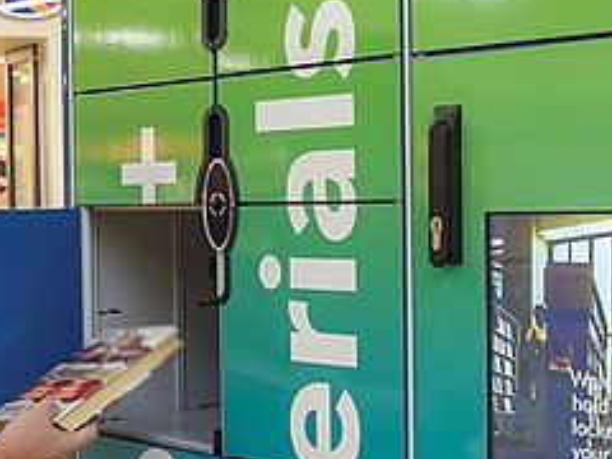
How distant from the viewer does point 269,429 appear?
2367mm

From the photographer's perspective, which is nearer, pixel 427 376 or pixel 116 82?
pixel 427 376

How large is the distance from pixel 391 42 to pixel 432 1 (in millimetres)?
96

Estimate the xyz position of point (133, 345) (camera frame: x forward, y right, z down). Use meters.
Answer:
(2.18, -0.26, 0.18)

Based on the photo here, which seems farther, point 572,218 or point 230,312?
point 230,312

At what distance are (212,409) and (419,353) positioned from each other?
89 cm

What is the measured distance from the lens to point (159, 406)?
2892 mm

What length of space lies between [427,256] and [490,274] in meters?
0.11

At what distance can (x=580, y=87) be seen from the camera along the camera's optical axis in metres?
1.88

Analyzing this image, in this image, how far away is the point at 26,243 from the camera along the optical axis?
2.60 m

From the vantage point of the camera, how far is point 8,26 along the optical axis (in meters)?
12.3

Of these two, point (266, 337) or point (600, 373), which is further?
point (266, 337)

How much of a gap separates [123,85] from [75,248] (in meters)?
0.33

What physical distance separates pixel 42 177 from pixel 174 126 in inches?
407

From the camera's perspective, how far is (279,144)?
91.3 inches

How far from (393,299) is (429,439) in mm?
213

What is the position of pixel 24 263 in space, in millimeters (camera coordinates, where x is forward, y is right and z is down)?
(2596, -510, 62)

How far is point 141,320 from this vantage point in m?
2.80

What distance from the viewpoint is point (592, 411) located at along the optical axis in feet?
6.24

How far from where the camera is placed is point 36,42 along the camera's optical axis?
12551 millimetres

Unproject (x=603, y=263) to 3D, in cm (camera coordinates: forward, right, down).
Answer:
(188, 38, 4)
